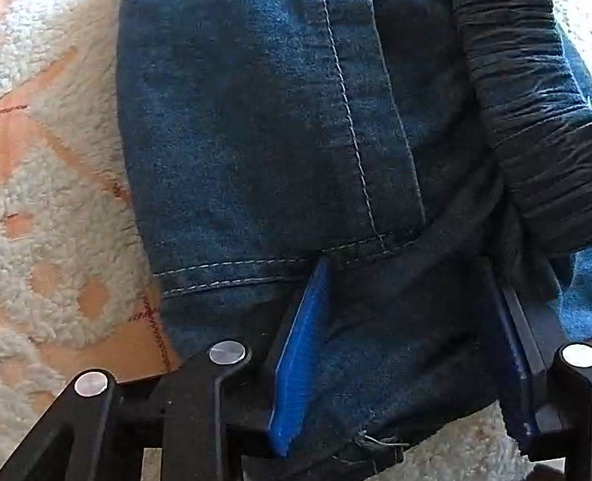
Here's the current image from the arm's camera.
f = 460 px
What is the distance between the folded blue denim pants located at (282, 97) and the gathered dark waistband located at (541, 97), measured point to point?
~7 cm.
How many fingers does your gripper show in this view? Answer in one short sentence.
Two gripper fingers are visible.
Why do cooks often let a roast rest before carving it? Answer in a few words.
So it keeps its juices
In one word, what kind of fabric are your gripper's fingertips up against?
Denim
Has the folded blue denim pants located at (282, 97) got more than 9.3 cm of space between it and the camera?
Yes.
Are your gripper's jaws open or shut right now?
Open, with a wide gap
